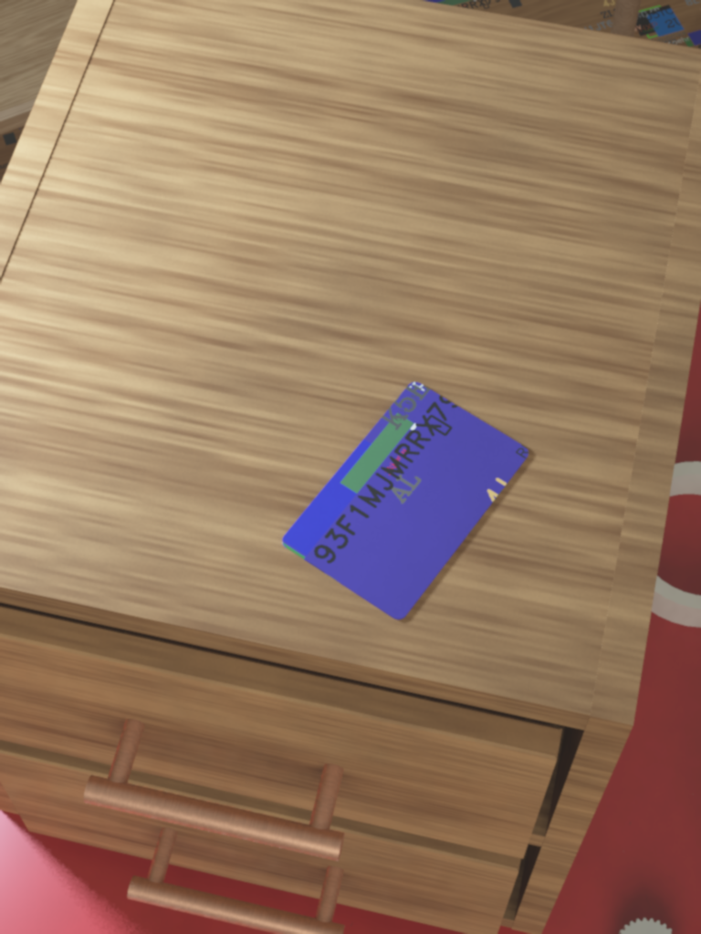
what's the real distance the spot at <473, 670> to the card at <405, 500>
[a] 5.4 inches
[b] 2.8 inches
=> [b] 2.8 inches
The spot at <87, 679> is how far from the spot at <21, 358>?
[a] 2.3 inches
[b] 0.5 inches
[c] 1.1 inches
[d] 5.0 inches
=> [d] 5.0 inches
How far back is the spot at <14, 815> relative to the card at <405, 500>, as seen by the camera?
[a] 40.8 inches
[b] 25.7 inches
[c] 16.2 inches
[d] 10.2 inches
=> [d] 10.2 inches
